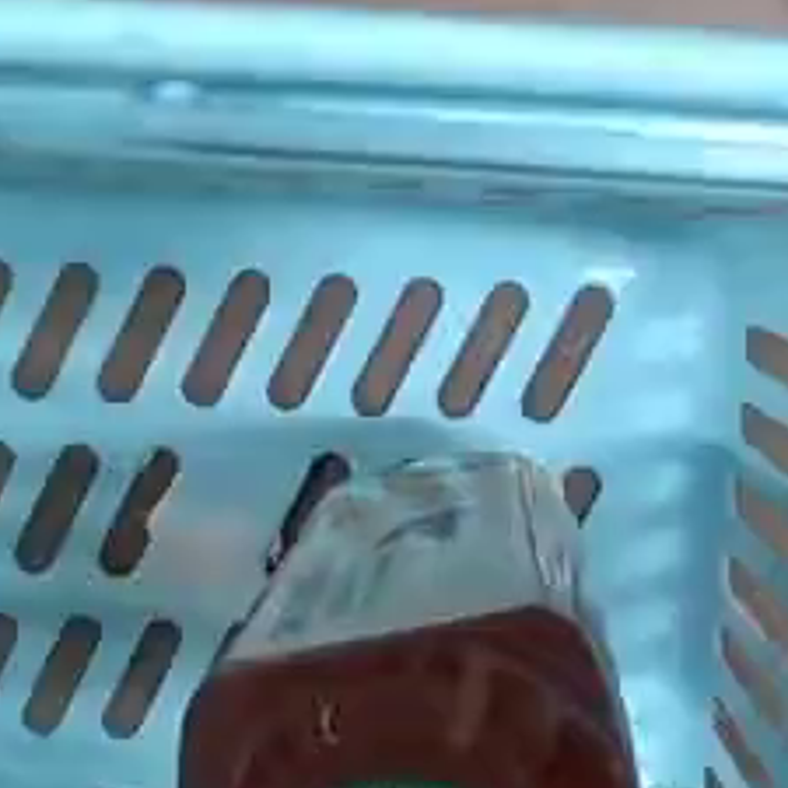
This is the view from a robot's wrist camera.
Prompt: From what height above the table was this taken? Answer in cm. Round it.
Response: 35

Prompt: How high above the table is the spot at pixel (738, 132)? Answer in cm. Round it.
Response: 18

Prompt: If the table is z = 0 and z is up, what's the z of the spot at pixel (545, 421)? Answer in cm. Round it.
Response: 0

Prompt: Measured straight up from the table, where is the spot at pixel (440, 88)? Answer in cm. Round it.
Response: 18

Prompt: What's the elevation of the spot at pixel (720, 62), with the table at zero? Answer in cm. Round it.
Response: 18

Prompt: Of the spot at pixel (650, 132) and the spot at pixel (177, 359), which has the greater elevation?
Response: spot at pixel (650, 132)

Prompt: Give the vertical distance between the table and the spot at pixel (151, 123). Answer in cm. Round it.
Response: 17

